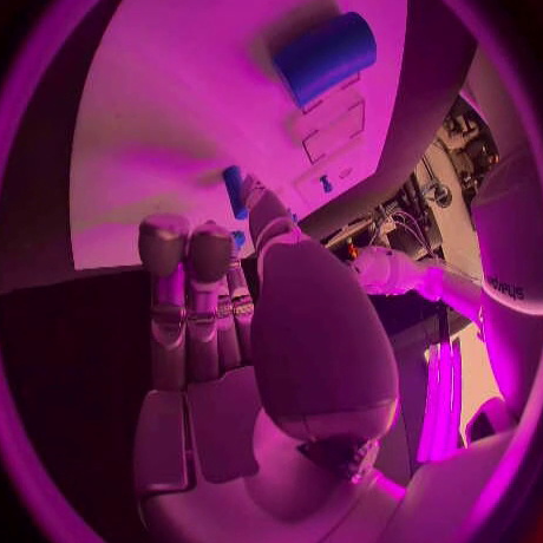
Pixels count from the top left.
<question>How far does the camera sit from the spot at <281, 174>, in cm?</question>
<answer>About 18.1 cm from the camera.</answer>
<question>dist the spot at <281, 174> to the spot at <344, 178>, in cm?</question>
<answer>Just about 14.8 cm.</answer>
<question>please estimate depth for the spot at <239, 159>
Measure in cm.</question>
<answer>Roughly 13.2 cm from the viewpoint.</answer>
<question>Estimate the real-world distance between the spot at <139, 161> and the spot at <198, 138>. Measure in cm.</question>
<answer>I get 4.5 cm.</answer>
